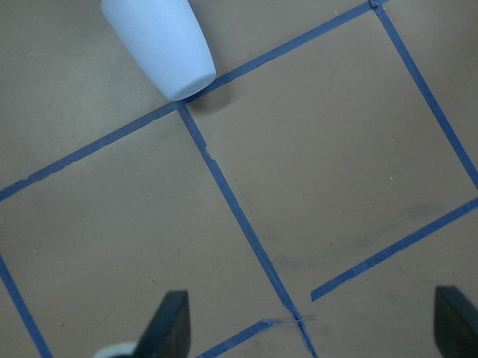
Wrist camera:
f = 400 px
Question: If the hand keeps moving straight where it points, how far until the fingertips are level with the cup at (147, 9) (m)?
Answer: 0.219 m

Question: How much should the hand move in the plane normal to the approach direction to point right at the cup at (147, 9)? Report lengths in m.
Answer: left: 0.130 m; up: 0.162 m

